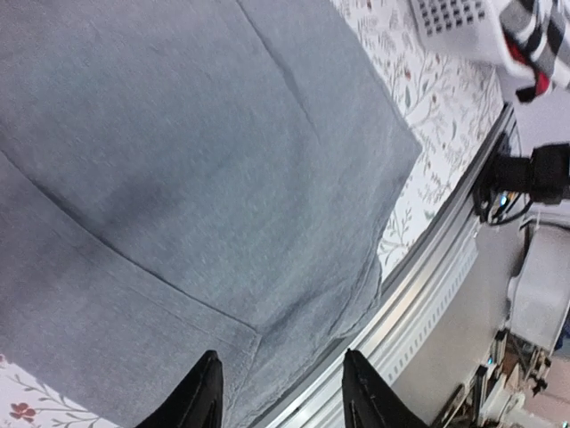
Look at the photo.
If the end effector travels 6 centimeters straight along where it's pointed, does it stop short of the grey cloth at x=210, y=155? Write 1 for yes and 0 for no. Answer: 1
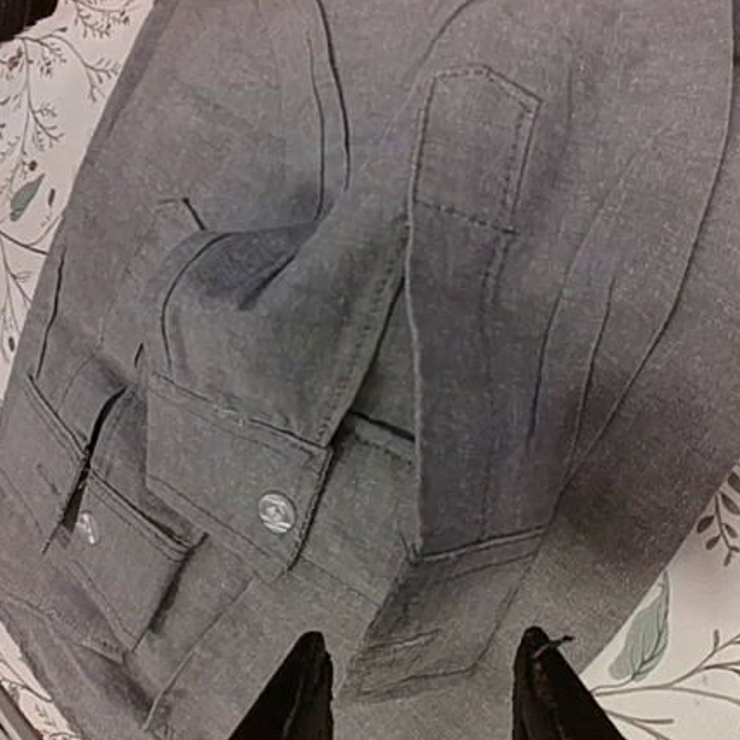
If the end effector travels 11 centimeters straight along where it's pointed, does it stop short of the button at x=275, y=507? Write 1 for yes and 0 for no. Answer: 0
